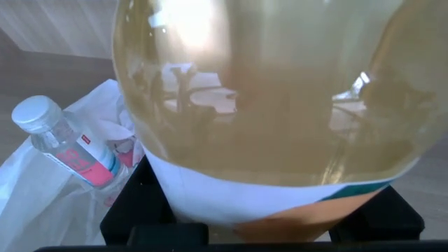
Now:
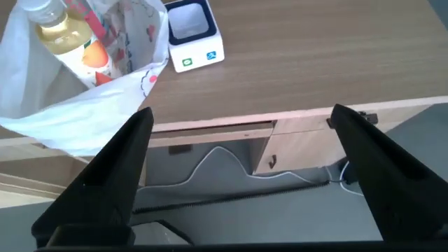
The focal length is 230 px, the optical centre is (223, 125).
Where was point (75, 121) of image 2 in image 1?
out of view
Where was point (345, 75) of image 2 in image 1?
out of view
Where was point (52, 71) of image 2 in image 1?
[31, 219]
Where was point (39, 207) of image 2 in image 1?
out of view
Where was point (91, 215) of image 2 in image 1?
on the gripper
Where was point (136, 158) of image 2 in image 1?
on the gripper
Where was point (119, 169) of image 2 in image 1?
on the gripper
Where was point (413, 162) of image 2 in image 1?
on the gripper
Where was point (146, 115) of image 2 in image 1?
on the gripper
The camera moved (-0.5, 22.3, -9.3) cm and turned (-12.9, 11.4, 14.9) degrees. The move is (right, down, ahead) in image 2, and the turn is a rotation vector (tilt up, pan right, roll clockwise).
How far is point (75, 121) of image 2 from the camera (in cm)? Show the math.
Match in image 1: out of view, so can't triangulate
Depth by eye ≈ 29.7 cm
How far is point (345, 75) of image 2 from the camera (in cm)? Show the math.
Match in image 1: out of view, so can't triangulate
Depth by eye ≈ 39.8 cm
